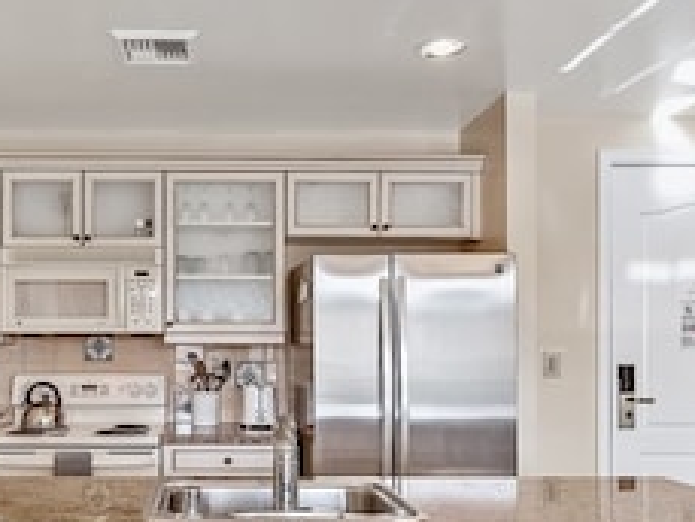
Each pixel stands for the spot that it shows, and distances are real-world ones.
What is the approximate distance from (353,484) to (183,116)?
2216 millimetres

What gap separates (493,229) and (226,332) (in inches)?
48.0

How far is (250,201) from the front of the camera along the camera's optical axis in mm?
4240

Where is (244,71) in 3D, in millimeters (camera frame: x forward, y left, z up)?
(3441, 390, 677)

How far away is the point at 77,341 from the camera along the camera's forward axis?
14.1 ft

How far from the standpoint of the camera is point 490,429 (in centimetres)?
367

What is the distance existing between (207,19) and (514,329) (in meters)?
1.69

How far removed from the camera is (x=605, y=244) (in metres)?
4.39

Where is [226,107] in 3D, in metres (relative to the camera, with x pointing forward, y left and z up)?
(3.95, 0.52, 0.63)

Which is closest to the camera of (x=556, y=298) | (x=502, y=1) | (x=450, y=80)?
(x=502, y=1)

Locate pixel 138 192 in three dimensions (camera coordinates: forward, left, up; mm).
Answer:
(4173, 956, 304)

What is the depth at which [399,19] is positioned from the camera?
2.97 meters

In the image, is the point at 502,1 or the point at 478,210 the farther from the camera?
the point at 478,210

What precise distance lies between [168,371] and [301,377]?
69 centimetres

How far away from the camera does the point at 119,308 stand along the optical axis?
4.08 m

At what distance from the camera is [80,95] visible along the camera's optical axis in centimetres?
370

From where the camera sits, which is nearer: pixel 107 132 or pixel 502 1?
pixel 502 1

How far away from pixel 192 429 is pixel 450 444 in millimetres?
1233

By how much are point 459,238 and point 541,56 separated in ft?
3.50

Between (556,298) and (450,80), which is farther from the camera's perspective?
(556,298)

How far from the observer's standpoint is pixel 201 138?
171 inches

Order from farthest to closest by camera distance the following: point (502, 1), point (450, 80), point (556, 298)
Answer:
point (556, 298) > point (450, 80) > point (502, 1)

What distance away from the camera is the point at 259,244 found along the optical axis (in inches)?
168
